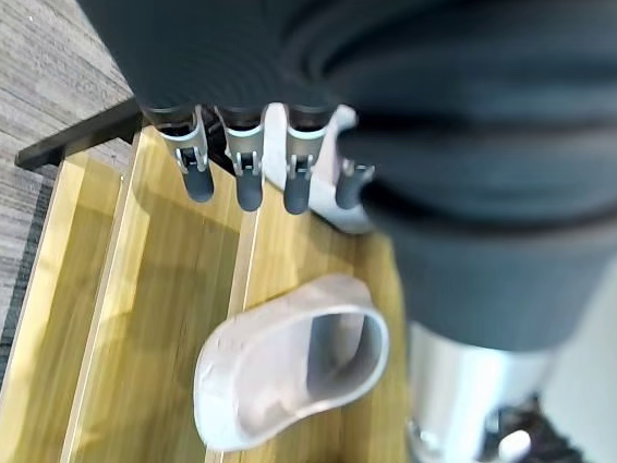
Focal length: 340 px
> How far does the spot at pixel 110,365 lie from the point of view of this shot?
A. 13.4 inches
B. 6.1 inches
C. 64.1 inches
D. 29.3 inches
A
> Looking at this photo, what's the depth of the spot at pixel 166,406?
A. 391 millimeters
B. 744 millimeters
A
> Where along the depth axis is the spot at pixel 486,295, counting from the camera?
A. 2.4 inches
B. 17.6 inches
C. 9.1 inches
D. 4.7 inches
A
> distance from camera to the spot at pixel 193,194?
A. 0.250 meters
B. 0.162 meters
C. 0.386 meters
B
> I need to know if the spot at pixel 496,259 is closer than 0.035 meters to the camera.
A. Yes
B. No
B
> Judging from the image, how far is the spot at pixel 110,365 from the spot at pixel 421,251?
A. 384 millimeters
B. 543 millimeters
A
